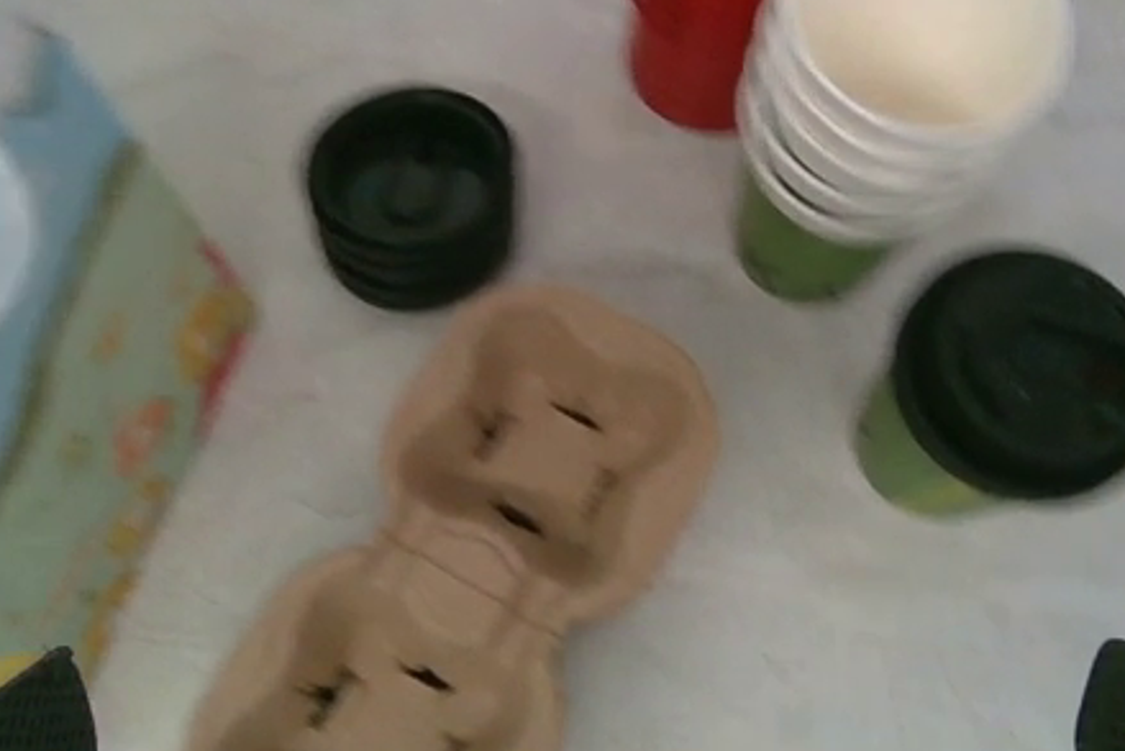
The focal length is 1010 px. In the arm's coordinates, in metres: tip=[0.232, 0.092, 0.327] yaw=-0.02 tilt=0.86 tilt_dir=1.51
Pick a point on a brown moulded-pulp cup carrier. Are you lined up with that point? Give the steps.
Brown moulded-pulp cup carrier: pixel (377, 734)
Going straight down, the gripper lands at: (543, 735)
Error right in the image: about -0.056 m
Error up in the image: about 0.001 m
Image right, in the arm's axes = (cos(yaw), sin(yaw)) = (cos(-0.02), sin(-0.02)) = (1.000, -0.020)
Image up, in the arm's axes = (-sin(yaw), cos(yaw)) = (0.020, 1.000)
Move = error right * image right + error up * image up = -0.056 * (1.000, -0.020) + 0.001 * (0.020, 1.000) = (-0.056, 0.002) m
Goal = tip + move = (0.232, 0.092) + (-0.056, 0.002) = (0.176, 0.094) m
Length of the move = sqrt((-0.056)^2 + 0.002^2) = 0.056 m
Lined up (within 0.02 m)? 0.056 >= 0.02, so no
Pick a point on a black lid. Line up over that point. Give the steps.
Black lid: pixel (1026, 367)
Going straight down, the gripper lands at: (543, 735)
Error right in the image: about 0.151 m
Error up in the image: about 0.107 m
Image right, in the arm's axes = (cos(yaw), sin(yaw)) = (cos(-0.02), sin(-0.02)) = (1.000, -0.020)
Image up, in the arm's axes = (-sin(yaw), cos(yaw)) = (0.020, 1.000)
Move = error right * image right + error up * image up = 0.151 * (1.000, -0.020) + 0.107 * (0.020, 1.000) = (0.153, 0.104) m
Goal = tip + move = (0.232, 0.092) + (0.153, 0.104) = (0.385, 0.196) m
Length of the move = sqrt(0.153^2 + 0.104^2) = 0.185 m
Lined up before moving (within 0.02 m)? 0.185 >= 0.02, so no
